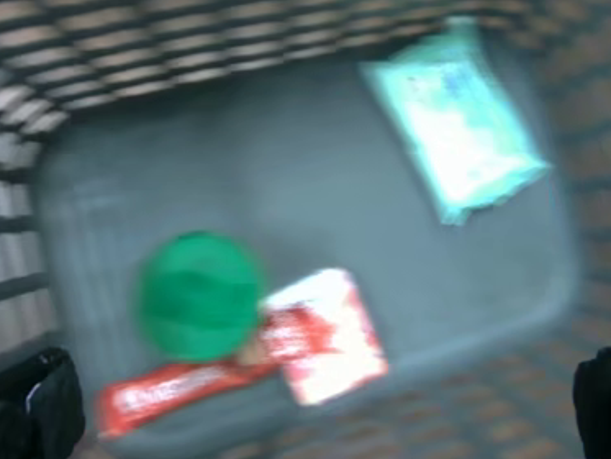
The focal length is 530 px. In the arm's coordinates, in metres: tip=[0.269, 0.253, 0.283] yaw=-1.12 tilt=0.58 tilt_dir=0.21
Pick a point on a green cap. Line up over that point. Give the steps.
Green cap: at (202, 279)
Where the gripper would land: (271, 278)
Offset right in the picture ≈ -0.038 m
Offset up in the picture ≈ 0.004 m
Picture right, in the arm's axes = (cos(yaw), sin(yaw)) = (cos(-1.12), sin(-1.12)) = (0.436, -0.900)
Picture up, in the arm's axes = (-sin(yaw), cos(yaw)) = (0.900, 0.436)
Move = offset right × picture right + offset up × picture up = -0.038 × (0.436, -0.900) + 0.004 × (0.900, 0.436) = (-0.013, 0.036) m
Target = tip + move = (0.269, 0.253) + (-0.013, 0.036) = (0.256, 0.289) m
Distance to move = √((-0.013)² + 0.036²) = 0.038 m
Lined up before moving (within 0.02 m)? 0.038 ≥ 0.02, so no
